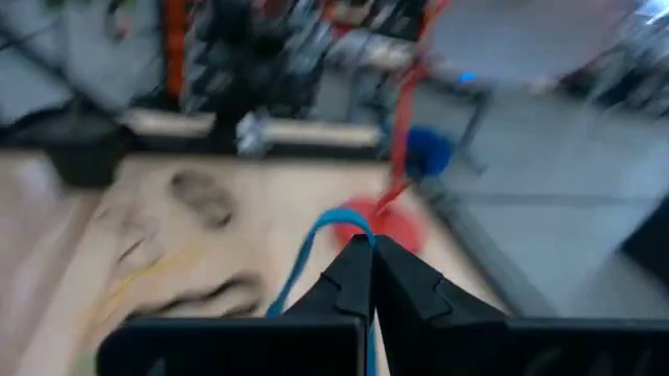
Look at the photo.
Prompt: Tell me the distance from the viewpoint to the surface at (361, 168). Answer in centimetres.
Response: 73.1 centimetres

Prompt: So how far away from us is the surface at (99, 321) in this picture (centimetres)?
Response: 34.2 centimetres

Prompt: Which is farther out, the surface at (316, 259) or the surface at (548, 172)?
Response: the surface at (548, 172)

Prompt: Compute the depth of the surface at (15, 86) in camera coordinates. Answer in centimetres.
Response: 53.4 centimetres

